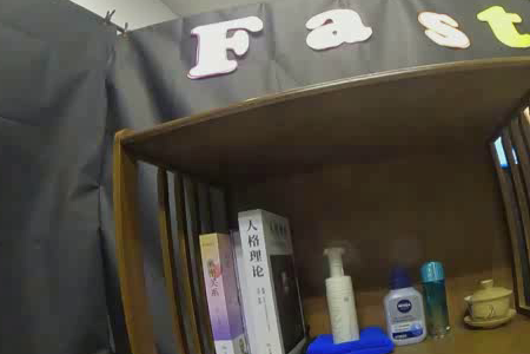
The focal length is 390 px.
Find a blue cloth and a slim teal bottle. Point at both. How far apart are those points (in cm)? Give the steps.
Blue cloth: pixel (375, 345), depth ~ 58.4 cm
Slim teal bottle: pixel (431, 274), depth ~ 63.1 cm
Offset across the image ~ 16.1 cm
Depth offset = 63.1 - 58.4 = 4.7 cm
Distance = sqrt(offset across the image**2 + depth offset**2) = sqrt(16.1**2 + 4.7**2) = 16.8 cm
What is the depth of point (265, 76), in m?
1.241
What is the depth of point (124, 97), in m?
1.191
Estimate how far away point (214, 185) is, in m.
0.754
